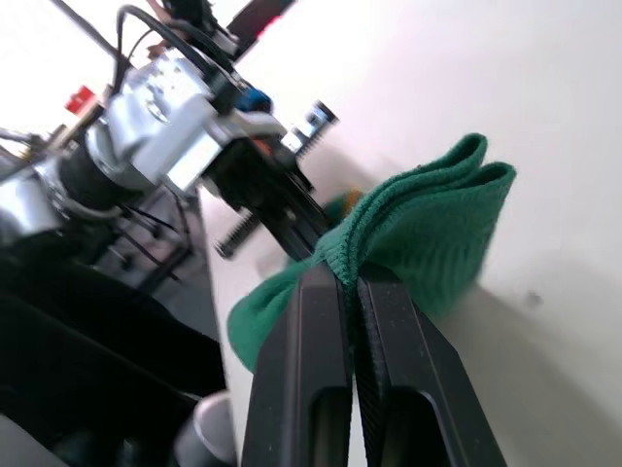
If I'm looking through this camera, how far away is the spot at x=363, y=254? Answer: 0.085m.
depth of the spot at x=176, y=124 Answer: 0.182m.
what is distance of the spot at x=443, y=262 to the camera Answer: 0.117m.
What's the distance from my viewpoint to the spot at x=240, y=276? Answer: 0.316m.
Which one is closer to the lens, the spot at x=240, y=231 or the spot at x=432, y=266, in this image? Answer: The spot at x=432, y=266.
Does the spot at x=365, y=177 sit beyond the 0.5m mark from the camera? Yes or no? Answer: No.
